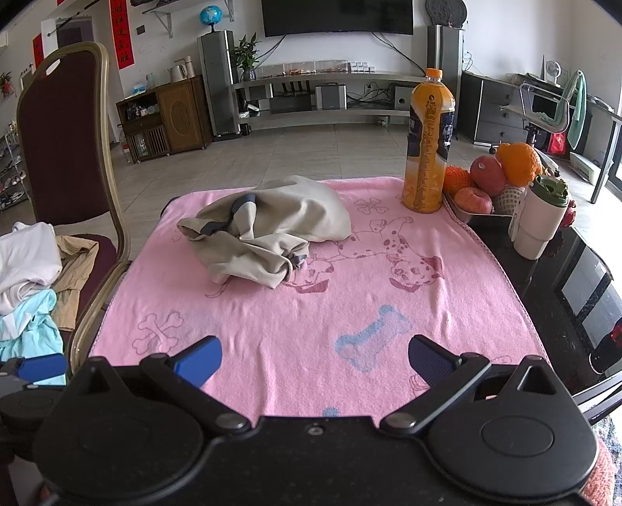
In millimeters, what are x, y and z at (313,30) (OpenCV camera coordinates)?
(-31, -1853, 1685)

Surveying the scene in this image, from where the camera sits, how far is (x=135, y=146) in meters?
2.020

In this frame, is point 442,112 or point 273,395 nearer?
point 273,395

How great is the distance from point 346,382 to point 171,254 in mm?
406

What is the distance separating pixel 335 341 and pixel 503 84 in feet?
7.840

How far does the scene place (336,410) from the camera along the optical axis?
29.4cm

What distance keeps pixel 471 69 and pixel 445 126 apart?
2.267 m

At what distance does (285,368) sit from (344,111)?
2.148 m

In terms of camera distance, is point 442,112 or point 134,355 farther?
point 442,112

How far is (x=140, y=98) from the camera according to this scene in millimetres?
1780

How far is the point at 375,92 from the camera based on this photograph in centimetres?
205.3

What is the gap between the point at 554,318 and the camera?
1.130 ft

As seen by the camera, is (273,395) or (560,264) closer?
(273,395)

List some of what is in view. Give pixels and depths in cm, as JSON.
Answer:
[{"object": "bottle", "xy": [428, 144], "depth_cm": 46.4}, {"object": "cup", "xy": [539, 222], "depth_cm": 39.4}]

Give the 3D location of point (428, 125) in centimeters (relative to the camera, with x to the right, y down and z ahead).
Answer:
(19.7, -25.3, 44.0)

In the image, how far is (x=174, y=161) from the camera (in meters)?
1.975

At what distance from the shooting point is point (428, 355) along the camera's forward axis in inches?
4.22

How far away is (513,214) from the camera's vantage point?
1.498ft
